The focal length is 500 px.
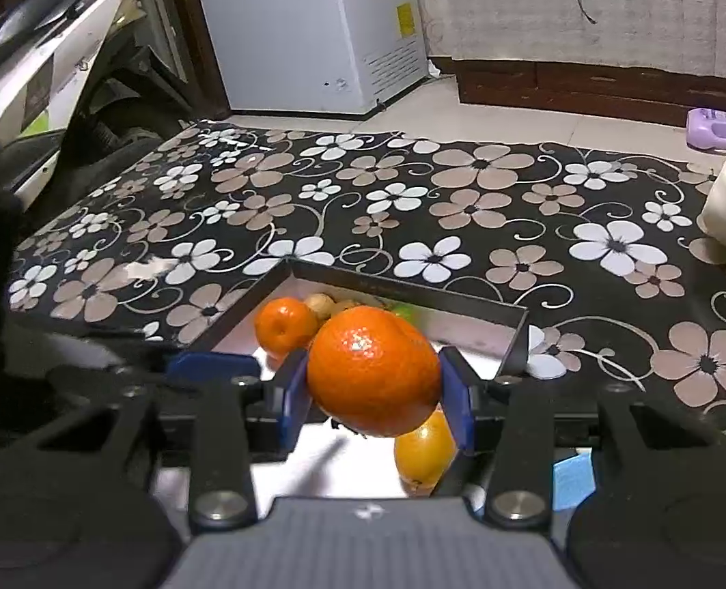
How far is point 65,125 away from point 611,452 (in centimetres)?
124.7

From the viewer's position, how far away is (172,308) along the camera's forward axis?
1.313ft

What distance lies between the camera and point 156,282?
0.436 meters

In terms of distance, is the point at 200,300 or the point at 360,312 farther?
the point at 200,300

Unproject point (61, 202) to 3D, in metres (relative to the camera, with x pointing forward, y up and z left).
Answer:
(1.043, 0.200, 0.719)

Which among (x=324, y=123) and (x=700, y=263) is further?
(x=324, y=123)

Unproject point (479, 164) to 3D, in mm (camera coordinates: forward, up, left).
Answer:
(486, 128, -117)

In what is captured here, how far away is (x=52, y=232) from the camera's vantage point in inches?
22.60

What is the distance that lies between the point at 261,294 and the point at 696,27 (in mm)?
1559

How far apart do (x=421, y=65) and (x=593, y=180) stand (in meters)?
1.916

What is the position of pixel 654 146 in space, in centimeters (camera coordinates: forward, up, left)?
(133.8, 43.7, -90.7)

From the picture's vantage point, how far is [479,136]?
5.239 feet

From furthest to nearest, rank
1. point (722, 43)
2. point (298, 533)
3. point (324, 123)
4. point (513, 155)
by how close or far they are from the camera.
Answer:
point (324, 123) → point (722, 43) → point (513, 155) → point (298, 533)

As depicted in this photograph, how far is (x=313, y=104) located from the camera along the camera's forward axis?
196.5 cm

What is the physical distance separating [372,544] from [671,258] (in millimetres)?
355

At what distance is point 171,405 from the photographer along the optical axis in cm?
8.7

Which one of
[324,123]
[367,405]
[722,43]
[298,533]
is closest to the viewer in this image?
[298,533]

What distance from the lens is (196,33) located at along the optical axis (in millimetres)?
2009

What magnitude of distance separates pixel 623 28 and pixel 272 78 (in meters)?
1.409

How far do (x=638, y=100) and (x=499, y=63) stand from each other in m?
0.523

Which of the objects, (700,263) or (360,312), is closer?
(360,312)

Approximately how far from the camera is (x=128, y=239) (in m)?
0.513

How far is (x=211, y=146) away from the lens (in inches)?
26.93
